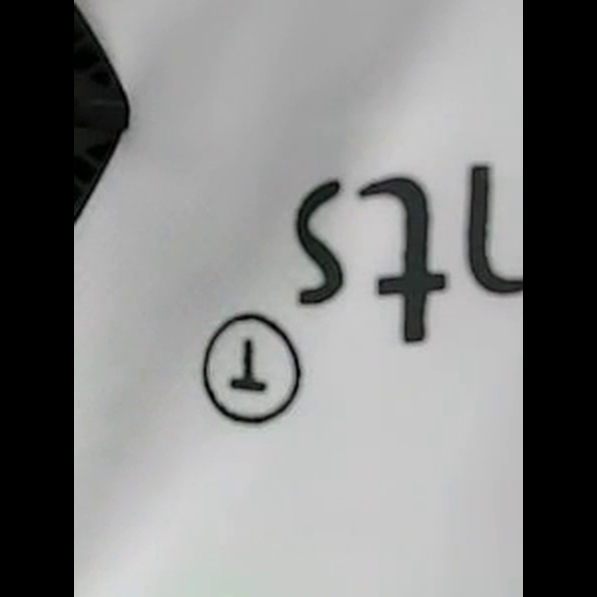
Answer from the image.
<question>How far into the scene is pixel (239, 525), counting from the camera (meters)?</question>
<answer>0.140</answer>
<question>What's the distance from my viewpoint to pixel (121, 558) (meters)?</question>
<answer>0.141</answer>
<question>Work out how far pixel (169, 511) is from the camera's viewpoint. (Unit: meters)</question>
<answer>0.139</answer>
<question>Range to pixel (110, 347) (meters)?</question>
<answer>0.142</answer>
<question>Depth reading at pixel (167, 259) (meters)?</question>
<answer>0.130</answer>
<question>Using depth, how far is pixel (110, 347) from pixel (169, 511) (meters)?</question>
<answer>0.026</answer>
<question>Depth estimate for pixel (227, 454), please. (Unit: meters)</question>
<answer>0.138</answer>
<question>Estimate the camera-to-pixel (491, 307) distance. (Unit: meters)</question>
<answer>0.122</answer>
